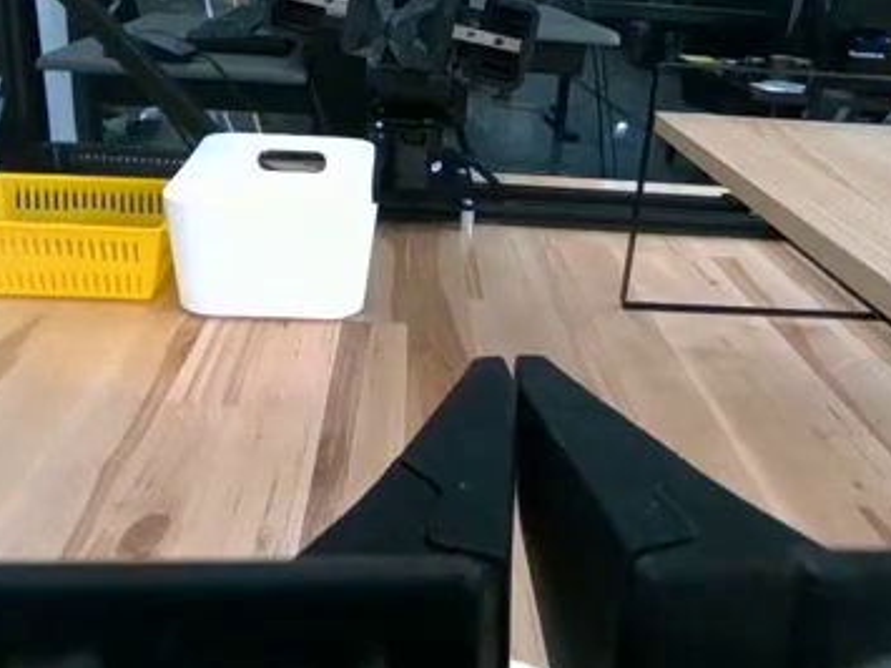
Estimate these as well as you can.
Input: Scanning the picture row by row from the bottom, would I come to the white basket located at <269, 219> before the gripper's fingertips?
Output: no
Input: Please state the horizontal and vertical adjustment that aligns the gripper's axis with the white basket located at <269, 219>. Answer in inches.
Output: left 4.6 inches, then down 4.2 inches
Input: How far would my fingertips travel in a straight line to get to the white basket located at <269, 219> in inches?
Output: around 16.6 inches
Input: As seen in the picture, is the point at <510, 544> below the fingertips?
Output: yes
